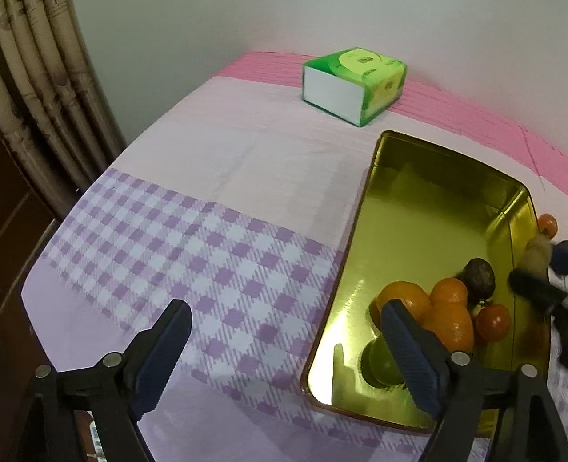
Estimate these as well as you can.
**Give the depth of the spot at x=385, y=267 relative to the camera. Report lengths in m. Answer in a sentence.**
In camera coordinates, the spot at x=385, y=267 has a depth of 0.208 m.

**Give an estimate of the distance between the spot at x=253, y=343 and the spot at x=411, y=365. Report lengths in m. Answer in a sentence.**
A straight line from the spot at x=253, y=343 to the spot at x=411, y=365 would be 0.125 m long.

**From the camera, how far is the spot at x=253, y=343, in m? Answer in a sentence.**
The camera is separated from the spot at x=253, y=343 by 0.180 m.

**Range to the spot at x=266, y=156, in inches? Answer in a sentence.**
Looking through the camera, the spot at x=266, y=156 is about 11.2 in away.

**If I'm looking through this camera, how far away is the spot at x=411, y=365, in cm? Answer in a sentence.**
The spot at x=411, y=365 has a depth from the camera of 7.7 cm.

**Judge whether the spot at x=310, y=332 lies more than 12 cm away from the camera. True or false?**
true

